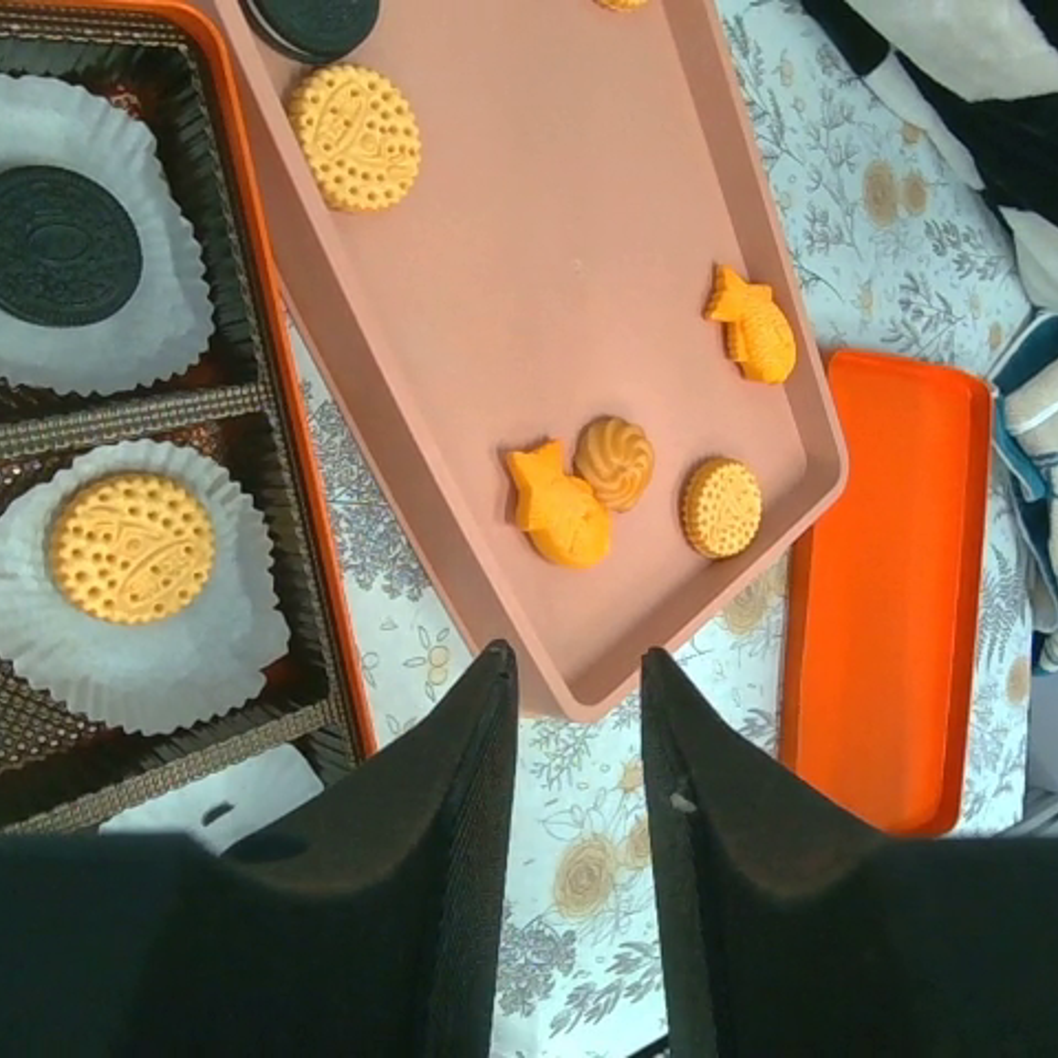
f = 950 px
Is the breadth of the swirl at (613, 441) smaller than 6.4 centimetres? Yes
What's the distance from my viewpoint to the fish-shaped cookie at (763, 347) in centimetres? About 46.0 centimetres
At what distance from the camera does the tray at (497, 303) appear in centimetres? About 37.6 centimetres
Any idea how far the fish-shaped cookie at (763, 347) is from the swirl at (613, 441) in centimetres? About 10.3 centimetres
